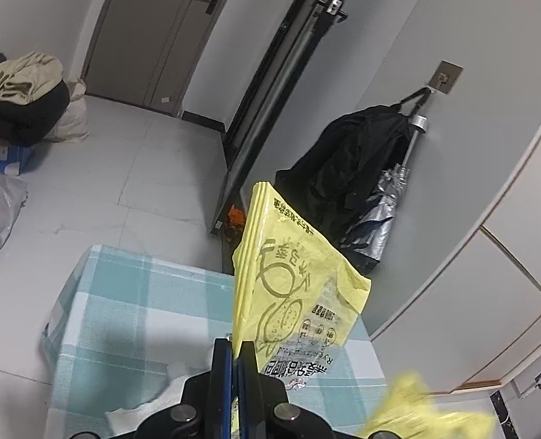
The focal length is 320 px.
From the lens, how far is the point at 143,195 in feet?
4.138

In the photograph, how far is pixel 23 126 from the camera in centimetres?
79.0

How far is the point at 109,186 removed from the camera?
120.1 cm

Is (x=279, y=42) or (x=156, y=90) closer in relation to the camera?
(x=279, y=42)

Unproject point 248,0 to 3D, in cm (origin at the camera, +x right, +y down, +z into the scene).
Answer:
(-9.4, -162.3, 191.9)

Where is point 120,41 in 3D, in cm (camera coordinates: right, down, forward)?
(-103.3, -138.7, 190.5)

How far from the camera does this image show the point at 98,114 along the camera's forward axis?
5.860 feet

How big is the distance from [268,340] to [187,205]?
1.283 meters

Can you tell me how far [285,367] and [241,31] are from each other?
2.420 meters

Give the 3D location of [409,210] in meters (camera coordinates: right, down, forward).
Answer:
(0.267, -0.025, 0.572)

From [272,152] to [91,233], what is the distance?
29.64 inches

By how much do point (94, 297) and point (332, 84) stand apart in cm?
96.5

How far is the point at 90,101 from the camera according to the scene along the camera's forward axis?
191.1 cm

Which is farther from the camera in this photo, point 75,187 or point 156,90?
point 156,90

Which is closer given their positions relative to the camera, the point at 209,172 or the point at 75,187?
the point at 75,187

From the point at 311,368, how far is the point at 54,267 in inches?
34.58

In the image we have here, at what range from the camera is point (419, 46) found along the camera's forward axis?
642 millimetres

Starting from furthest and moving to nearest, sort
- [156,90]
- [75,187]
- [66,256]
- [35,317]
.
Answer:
[156,90] → [75,187] → [66,256] → [35,317]

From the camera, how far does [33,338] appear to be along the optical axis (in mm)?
560

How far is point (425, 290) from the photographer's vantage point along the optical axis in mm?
509

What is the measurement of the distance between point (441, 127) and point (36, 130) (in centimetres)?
116.3

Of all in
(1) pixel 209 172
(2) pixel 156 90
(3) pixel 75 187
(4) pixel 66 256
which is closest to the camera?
(4) pixel 66 256

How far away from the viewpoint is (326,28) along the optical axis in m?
0.869
